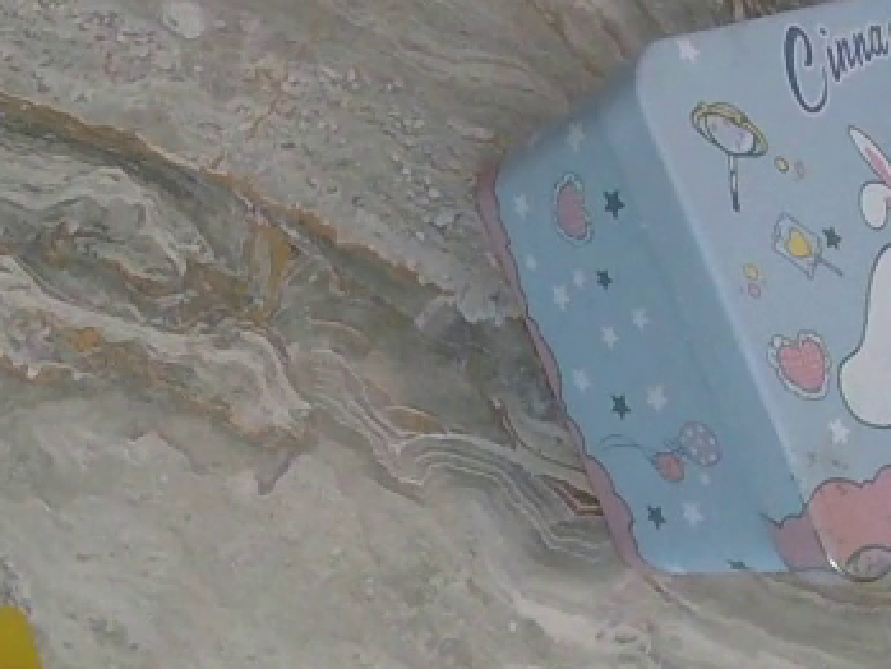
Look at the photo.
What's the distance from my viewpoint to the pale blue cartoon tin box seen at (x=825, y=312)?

roughly 234 mm

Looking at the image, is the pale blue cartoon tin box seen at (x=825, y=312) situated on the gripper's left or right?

right

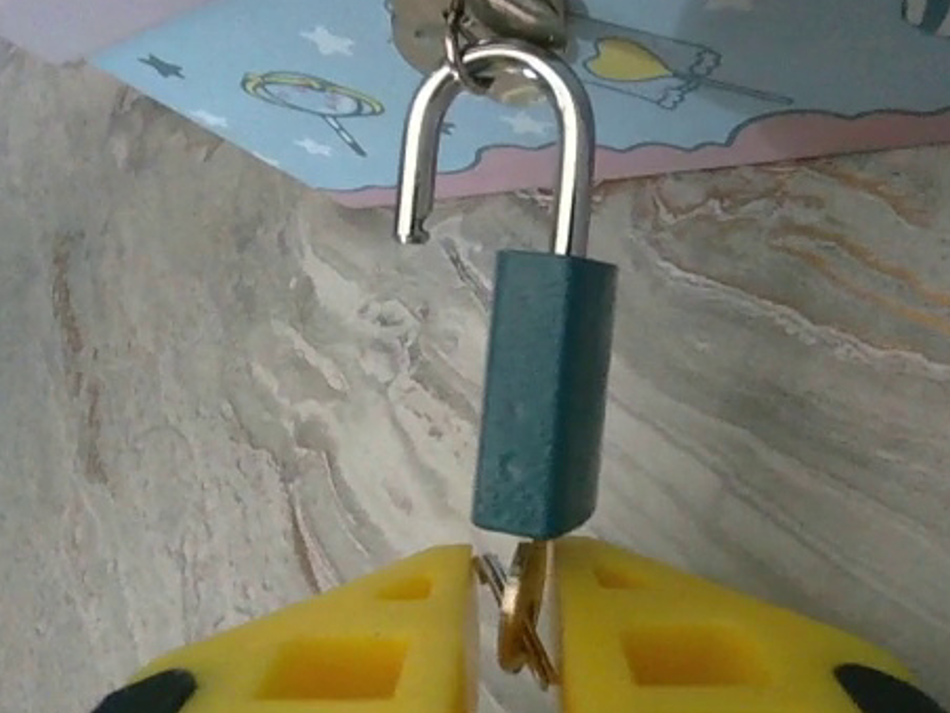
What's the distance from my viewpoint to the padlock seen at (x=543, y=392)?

roughly 75 mm

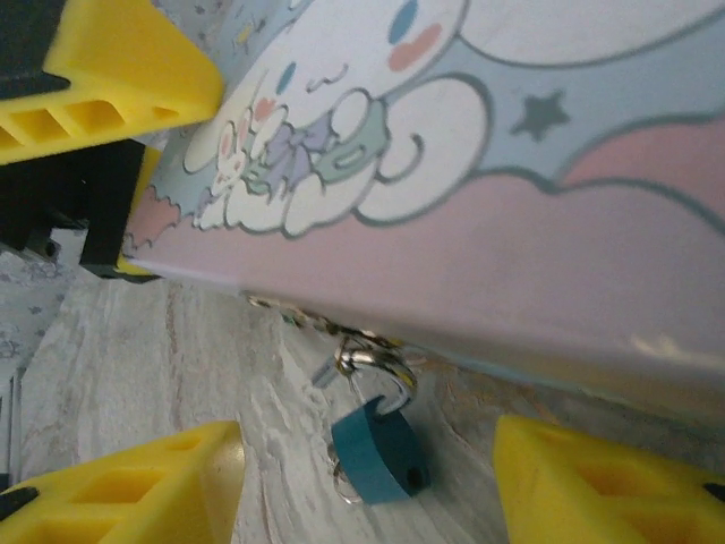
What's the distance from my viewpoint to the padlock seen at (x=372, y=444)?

roughly 108 mm

